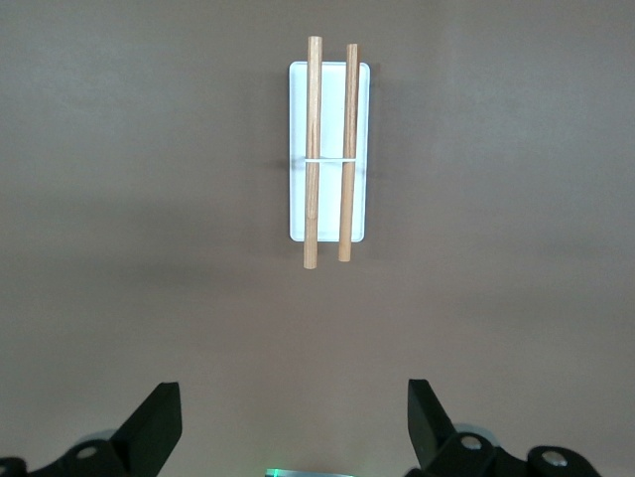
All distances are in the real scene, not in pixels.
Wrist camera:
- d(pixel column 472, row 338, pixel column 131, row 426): 56.8 centimeters.
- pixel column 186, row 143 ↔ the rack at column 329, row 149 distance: 19.7 centimeters.
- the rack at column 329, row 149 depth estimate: 52.1 centimeters.
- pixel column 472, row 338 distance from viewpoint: 59.4 centimeters.
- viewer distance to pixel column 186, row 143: 52.4 centimeters.
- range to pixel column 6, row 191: 53.7 centimeters.
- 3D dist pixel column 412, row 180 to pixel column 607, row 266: 32.5 centimeters.
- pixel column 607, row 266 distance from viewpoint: 56.7 centimeters.
